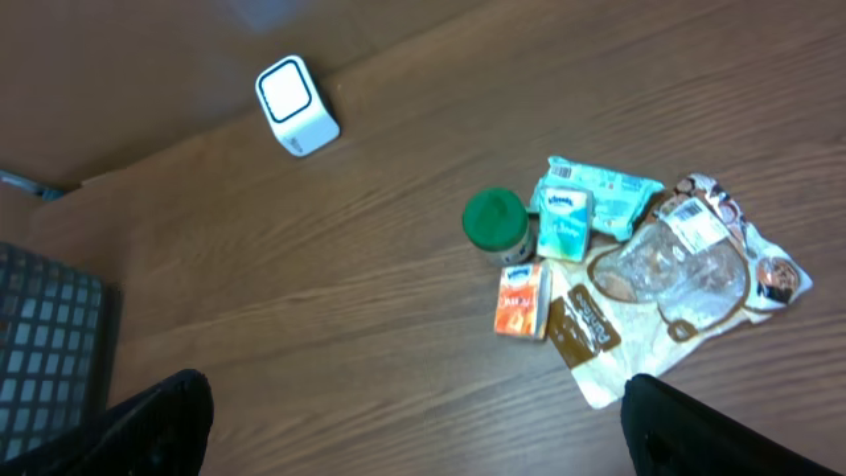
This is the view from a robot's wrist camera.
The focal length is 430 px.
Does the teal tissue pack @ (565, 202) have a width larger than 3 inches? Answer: No
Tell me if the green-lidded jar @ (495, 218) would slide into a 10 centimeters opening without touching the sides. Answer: Yes
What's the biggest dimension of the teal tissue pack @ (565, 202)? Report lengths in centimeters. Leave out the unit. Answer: 7
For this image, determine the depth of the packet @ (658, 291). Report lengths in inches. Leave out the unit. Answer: 16
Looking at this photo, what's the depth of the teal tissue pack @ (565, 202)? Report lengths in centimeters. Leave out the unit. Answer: 44
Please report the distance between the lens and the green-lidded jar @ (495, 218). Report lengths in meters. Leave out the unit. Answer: 0.44
